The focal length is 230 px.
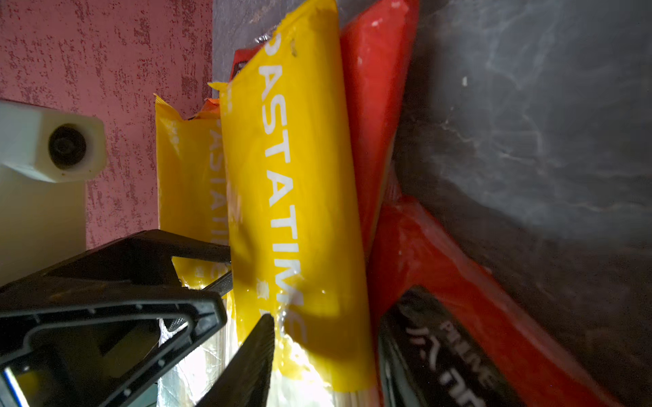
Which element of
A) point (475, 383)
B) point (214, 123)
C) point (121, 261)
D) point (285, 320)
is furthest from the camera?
point (214, 123)

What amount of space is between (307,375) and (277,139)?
0.305 ft

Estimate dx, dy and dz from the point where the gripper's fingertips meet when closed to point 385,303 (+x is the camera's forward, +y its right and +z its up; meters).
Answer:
(0.004, 0.028, 0.008)

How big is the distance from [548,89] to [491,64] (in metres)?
0.023

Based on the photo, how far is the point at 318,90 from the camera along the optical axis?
0.299 ft

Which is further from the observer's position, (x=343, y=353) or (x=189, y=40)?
(x=189, y=40)

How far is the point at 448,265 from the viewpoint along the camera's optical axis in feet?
0.294

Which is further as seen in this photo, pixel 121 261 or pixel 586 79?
pixel 121 261

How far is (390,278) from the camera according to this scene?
100mm

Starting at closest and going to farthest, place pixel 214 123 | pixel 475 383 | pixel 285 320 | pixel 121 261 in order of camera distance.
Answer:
pixel 475 383 < pixel 285 320 < pixel 121 261 < pixel 214 123

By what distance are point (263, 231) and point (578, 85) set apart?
0.127 metres

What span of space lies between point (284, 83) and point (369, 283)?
0.091 meters

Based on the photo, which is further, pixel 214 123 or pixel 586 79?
pixel 214 123

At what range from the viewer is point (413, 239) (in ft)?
0.332

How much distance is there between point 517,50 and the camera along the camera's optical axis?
0.285ft

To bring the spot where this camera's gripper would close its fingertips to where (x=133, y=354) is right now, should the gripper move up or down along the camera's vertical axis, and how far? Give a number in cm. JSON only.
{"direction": "down", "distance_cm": 3.5}

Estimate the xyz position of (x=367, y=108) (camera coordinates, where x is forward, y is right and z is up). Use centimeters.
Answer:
(9.8, 2.0, 3.6)

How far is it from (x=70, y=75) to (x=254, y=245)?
21.54 inches

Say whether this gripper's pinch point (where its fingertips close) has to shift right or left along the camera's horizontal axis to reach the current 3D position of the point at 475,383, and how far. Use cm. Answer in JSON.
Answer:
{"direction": "right", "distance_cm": 5.0}

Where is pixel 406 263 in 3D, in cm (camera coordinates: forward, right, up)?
(9.8, 3.6, -2.6)

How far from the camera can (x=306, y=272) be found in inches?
3.64

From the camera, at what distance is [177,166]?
193mm

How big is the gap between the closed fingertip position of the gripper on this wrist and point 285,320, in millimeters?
16

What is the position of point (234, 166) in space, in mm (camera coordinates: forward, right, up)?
(126, -48, 16)

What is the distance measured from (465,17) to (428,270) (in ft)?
0.339

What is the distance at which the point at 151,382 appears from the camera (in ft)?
0.338

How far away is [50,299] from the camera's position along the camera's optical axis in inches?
3.52
